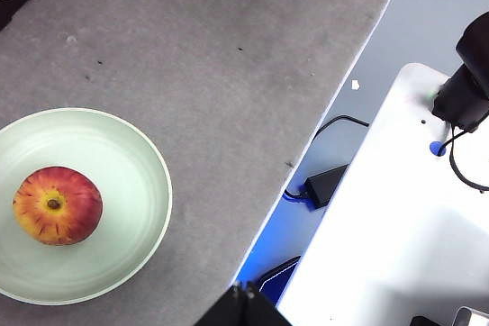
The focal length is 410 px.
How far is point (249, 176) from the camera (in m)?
0.45
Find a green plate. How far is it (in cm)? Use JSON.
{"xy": [93, 142], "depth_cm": 43.2}
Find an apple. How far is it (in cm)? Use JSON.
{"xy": [57, 205], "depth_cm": 34.3}
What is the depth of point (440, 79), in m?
0.51
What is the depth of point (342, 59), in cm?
51.0
